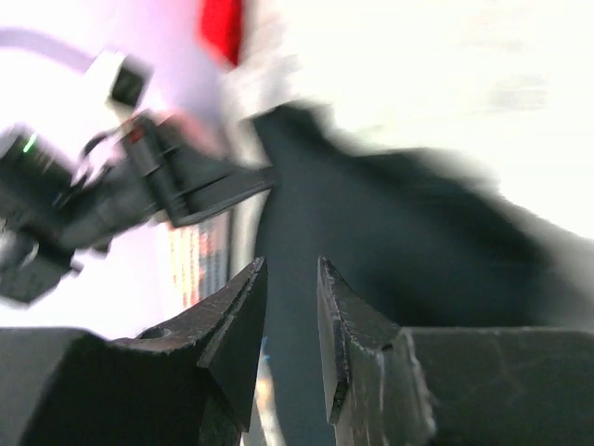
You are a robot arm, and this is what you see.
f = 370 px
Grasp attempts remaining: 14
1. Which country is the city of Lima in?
Lima is in Peru.
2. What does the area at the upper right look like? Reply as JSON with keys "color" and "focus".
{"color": "pale cream", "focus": "blurry"}
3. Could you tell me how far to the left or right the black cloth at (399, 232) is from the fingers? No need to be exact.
2 inches to the right
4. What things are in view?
Gripper fingers, robot arm, dark area, red object
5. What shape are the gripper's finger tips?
Narrow and tapered
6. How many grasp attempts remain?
There are 14 grasp attempts remaining.
